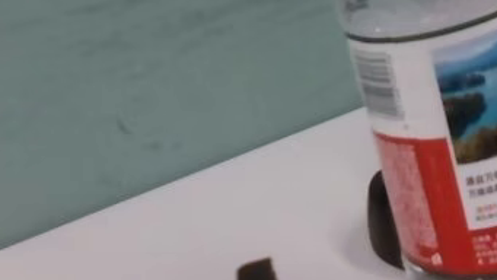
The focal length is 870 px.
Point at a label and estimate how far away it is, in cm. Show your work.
Position in the image: (455, 99)
Edges: (440, 36), (490, 273)
Apparent span = √((490 − 440)² + (273 − 36)²) = 242 px
Physical span ≈ 8.6 cm
Depth = focal length × physical span ÷ apparent span = 870 × 8.6 ÷ 242 = 30.9 cm
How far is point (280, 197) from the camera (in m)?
0.51
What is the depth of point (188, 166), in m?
0.59
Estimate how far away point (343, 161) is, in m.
0.54
